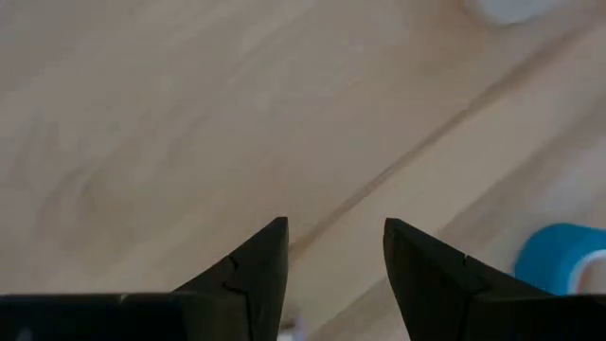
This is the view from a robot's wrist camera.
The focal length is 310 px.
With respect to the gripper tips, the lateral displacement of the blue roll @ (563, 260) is 118 mm right.
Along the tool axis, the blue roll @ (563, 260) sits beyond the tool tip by 31 mm.
